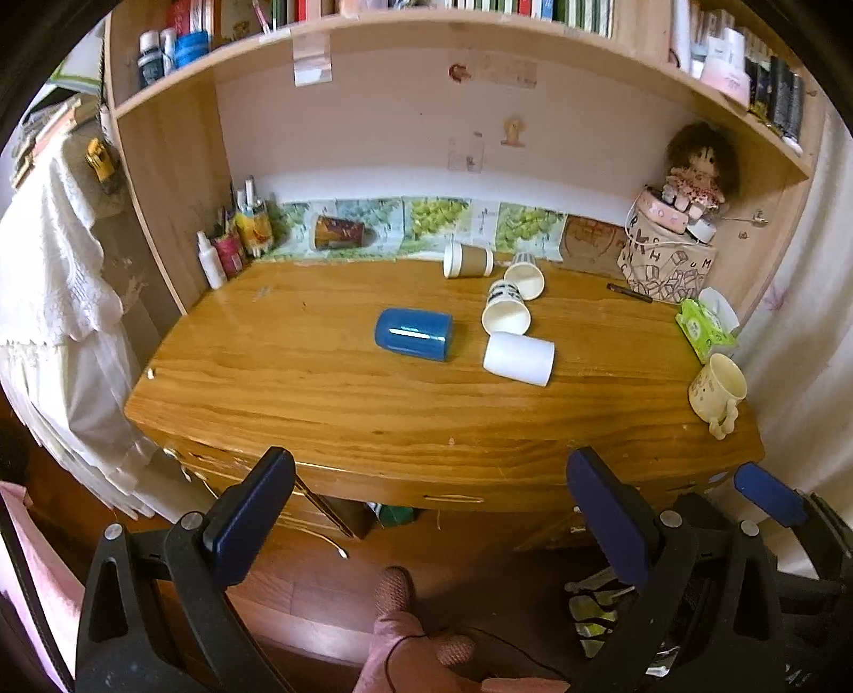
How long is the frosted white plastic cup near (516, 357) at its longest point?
3.5 inches.
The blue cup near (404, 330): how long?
4.0 inches.
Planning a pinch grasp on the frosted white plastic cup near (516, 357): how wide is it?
2.3 inches.
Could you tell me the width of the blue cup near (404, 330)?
2.5 inches.
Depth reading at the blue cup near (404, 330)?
17.3 inches.
